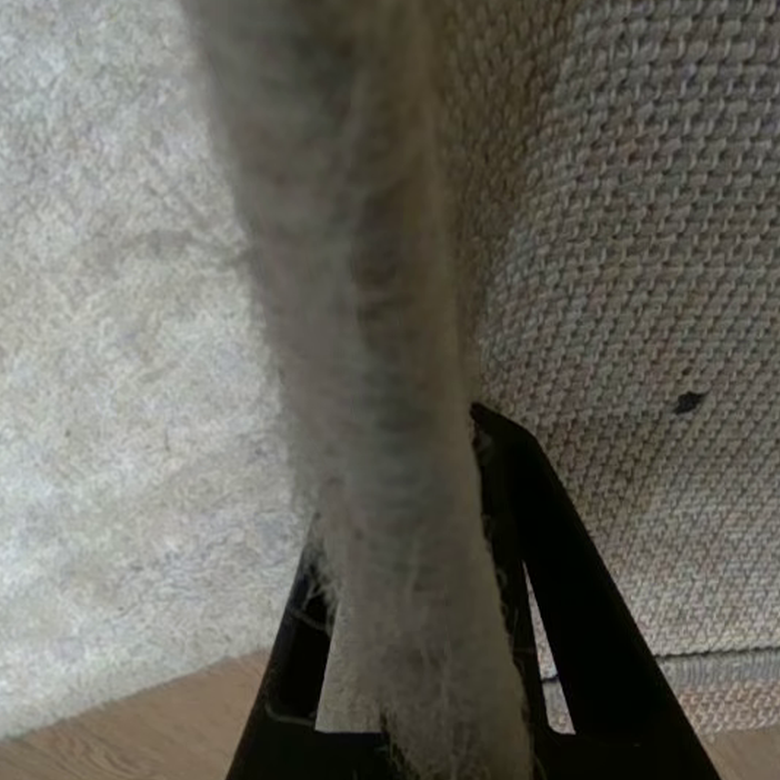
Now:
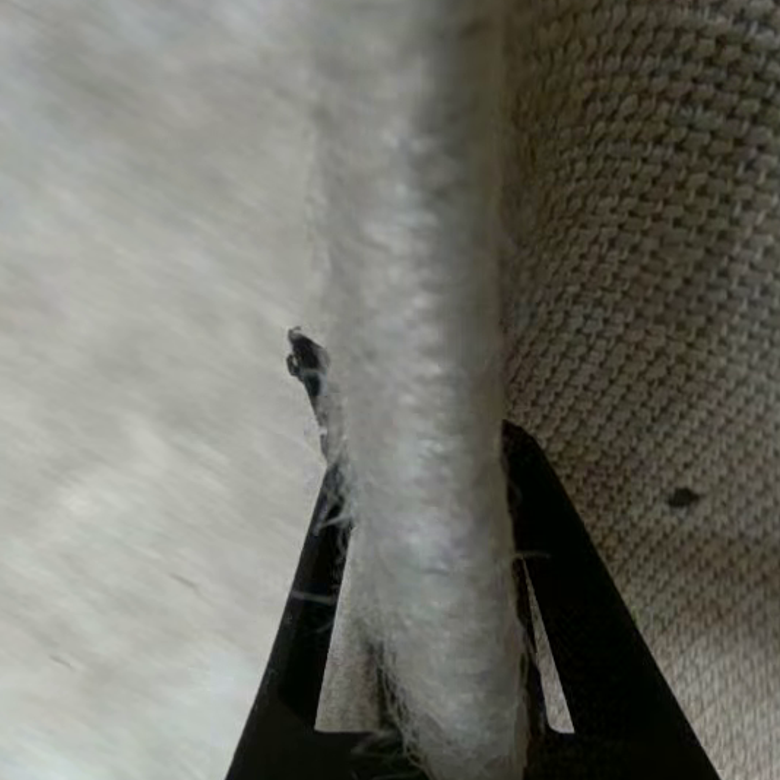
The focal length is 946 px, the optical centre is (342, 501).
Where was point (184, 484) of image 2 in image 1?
out of view
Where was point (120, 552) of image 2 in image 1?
out of view
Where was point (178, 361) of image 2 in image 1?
out of view
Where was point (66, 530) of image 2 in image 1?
out of view
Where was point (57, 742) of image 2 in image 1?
out of view
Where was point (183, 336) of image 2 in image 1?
out of view
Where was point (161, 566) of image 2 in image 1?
out of view
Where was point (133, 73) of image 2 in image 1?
out of view
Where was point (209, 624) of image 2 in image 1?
out of view
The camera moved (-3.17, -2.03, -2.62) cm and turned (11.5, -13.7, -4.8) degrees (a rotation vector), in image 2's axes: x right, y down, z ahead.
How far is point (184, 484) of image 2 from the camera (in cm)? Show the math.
Same point in image 1: out of view, so can't triangulate
Estimated depth ≈ 37.6 cm
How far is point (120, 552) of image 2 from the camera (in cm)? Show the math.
Same point in image 1: out of view, so can't triangulate
Estimated depth ≈ 40.8 cm
